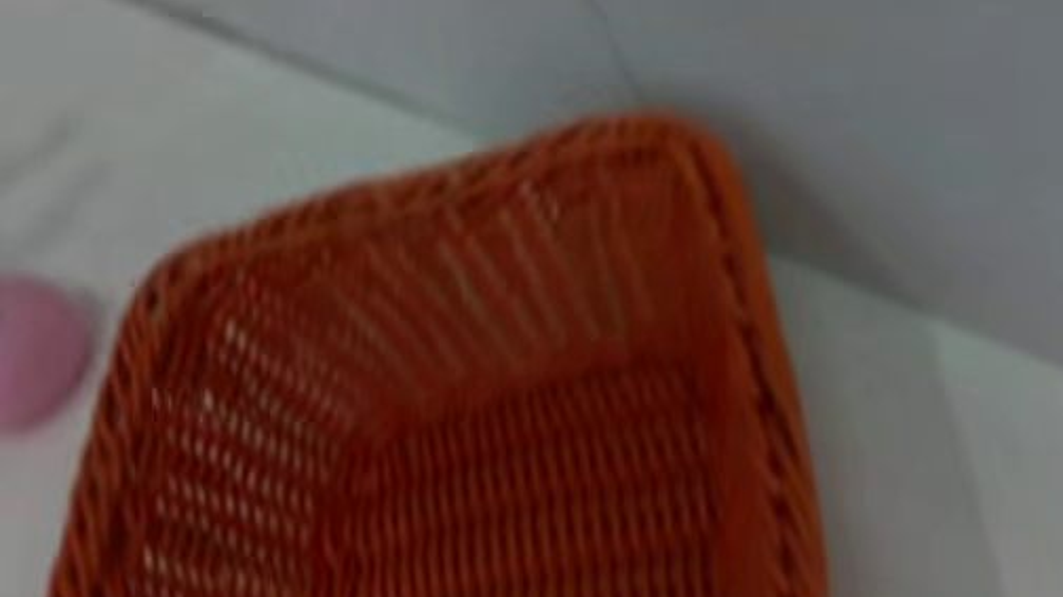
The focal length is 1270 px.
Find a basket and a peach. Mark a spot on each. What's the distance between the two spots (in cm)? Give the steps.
Basket: at (528, 486), depth ≈ 43.5 cm
Peach: at (32, 349), depth ≈ 51.0 cm
Difference across the image ≈ 20.9 cm
Depth difference = 51.0 - 43.5 = 7.5 cm
Distance = √(difference across the image² + depth difference²) = √(20.9² + 7.5²) = 22.2 cm
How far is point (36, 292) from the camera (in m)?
0.523
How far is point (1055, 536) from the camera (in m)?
0.375
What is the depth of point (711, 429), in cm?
41.6
